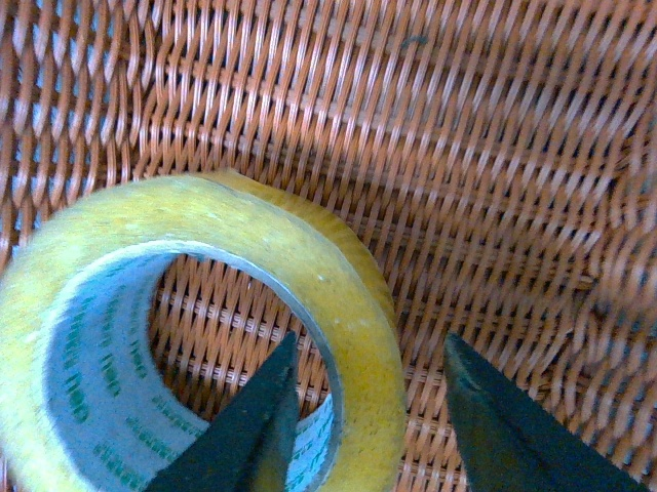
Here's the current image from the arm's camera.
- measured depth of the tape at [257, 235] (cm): 9.7
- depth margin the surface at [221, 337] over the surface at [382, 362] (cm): 6.1
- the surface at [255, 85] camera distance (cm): 14.6
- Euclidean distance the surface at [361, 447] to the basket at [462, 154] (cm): 10.3
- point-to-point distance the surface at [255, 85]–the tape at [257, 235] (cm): 7.5
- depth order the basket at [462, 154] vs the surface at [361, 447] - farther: basket at [462, 154]
